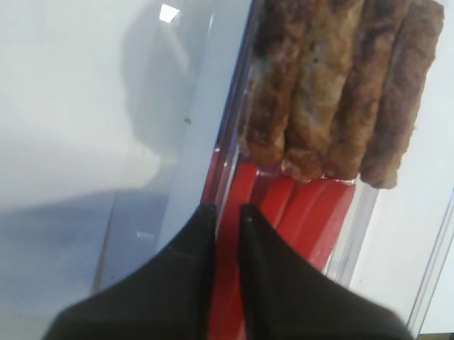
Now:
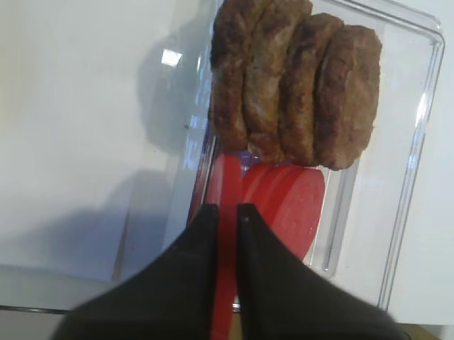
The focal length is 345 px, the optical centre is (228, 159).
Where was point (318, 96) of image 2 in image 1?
[382, 100]
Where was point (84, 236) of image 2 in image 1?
[47, 264]
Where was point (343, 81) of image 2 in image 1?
[420, 81]
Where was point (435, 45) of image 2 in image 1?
out of view
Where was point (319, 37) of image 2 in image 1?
[399, 16]
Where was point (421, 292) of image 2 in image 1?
[429, 302]
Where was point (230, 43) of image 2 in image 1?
[292, 22]
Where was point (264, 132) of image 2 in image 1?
[311, 150]
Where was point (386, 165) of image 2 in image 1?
[414, 168]
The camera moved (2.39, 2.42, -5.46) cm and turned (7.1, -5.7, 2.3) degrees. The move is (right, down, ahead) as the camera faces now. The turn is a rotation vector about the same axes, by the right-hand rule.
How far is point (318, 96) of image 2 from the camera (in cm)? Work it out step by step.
In image 1: (382, 100)
Lens distortion: small
With the camera's turn undone = (382, 100) rotated by (-7.1, 5.7, -2.3) degrees = (421, 134)
Shift in x = 421 − 318 = 103 px
Pixels from centre = 421 − 228 = 193 px
Depth = (focal length × move right − pixels from centre × move ahead) ÷ shift = (345 × 2.39 − 193 × (-5.46)) ÷ 103 = (824.55 − (-1053.78)) ÷ 103 = 1878.33 ÷ 103 = 18.2 cm
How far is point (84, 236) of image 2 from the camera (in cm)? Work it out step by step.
In image 1: (47, 264)
Lens distortion: small
With the camera's turn undone = (47, 264) rotated by (-7.1, 5.7, -2.3) degrees = (87, 313)
Shift in y = 313 − 236 = 77 px
Pixels from centre = 313 − 159 = 154 px
Depth = (focal length × move down − pixels from centre × move ahead) ÷ shift = (345 × 2.42 − 154 × (-5.46)) ÷ 77 = (834.9 − (-840.84)) ÷ 77 = 1675.74 ÷ 77 = 21.8 cm
